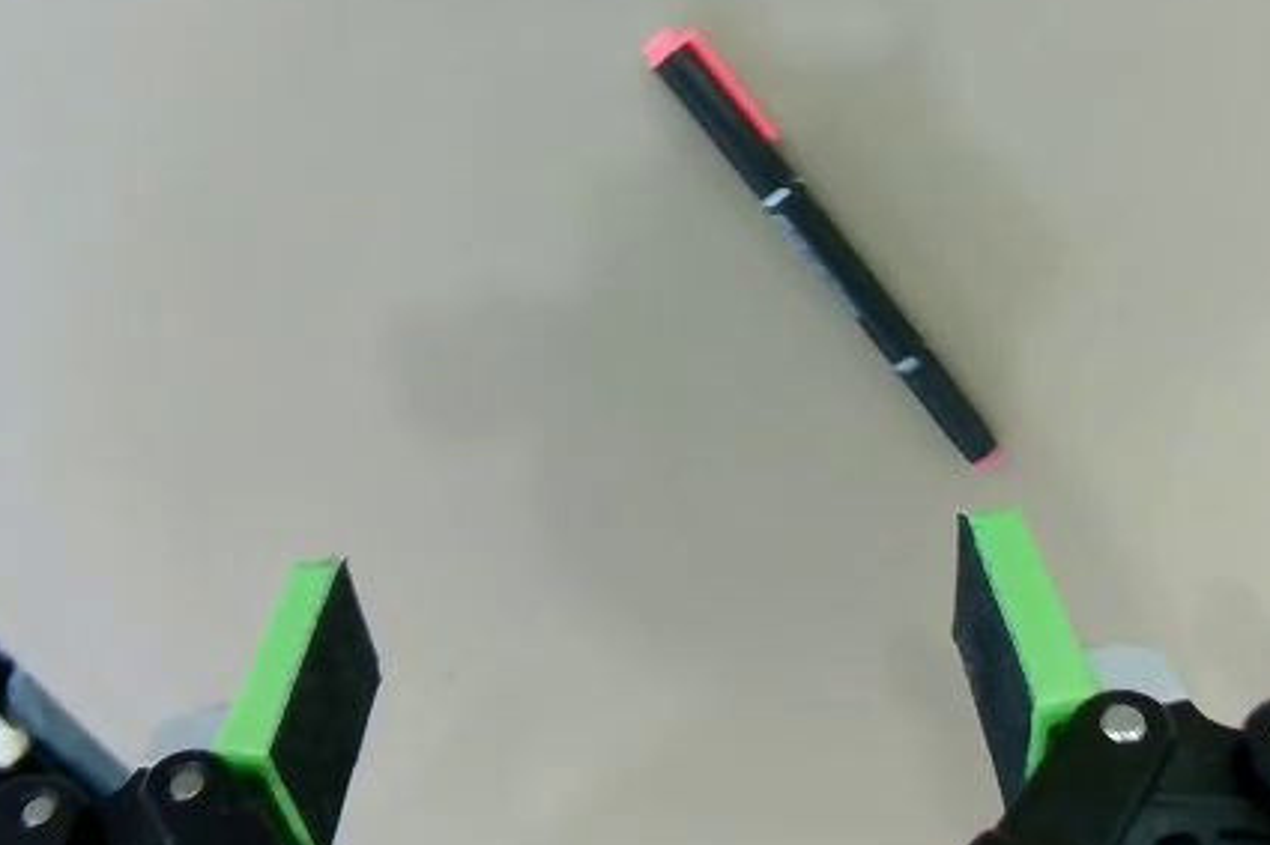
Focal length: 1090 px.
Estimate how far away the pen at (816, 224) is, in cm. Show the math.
Real size ≈ 13.5 cm
Edge pixels: (664, 33), (999, 454)
Apparent size = √((999 − 664)² + (454 − 33)²) = 538 px
Distance = focal length × real size / apparent size = 1090 × 13.5 / 538 = 27.4 cm
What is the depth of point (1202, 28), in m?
0.242
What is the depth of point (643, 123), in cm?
27.2
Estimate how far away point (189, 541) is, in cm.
32.2
